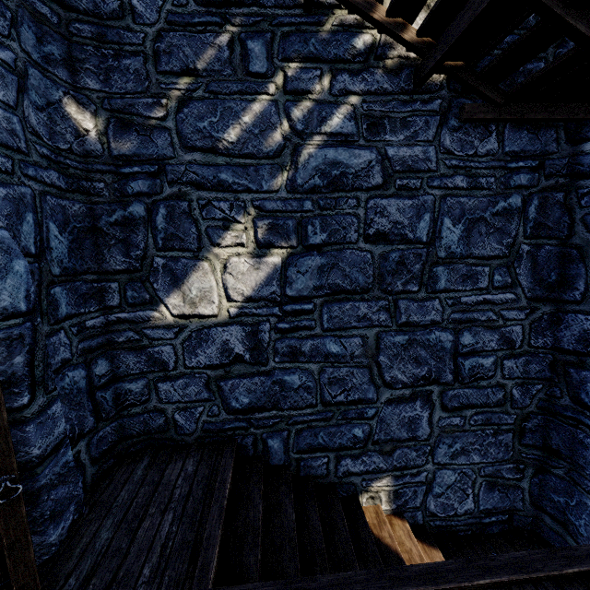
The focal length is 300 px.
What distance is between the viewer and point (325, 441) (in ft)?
13.4

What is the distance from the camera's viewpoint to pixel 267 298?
12.2 ft

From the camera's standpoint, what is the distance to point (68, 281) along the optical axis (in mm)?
3047

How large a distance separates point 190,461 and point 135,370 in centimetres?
131

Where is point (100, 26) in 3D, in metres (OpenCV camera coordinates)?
(-2.08, -2.86, 3.14)

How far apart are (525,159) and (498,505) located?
4.97 metres

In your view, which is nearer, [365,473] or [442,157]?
[442,157]

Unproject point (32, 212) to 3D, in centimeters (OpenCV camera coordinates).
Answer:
(-233, -73, 262)

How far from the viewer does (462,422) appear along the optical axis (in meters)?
4.22

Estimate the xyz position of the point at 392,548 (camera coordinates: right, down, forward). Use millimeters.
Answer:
(1213, 3155, 3678)

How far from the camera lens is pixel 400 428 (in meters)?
4.15

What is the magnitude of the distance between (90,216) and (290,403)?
329 cm

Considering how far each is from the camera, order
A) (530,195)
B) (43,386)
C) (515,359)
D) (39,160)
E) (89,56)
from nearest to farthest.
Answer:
(43,386)
(39,160)
(89,56)
(530,195)
(515,359)

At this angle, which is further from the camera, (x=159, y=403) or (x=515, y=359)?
(x=515, y=359)

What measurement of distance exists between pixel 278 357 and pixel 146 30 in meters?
3.98

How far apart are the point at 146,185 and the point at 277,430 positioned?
138 inches

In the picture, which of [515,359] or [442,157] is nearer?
[442,157]

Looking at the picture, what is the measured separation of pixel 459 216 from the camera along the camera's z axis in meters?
3.77

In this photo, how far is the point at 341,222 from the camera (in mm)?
3662

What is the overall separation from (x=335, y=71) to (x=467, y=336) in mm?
3729

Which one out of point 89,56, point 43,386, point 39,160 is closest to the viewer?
point 43,386

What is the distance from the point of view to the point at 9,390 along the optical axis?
2092 millimetres

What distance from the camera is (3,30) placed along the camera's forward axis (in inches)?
94.7
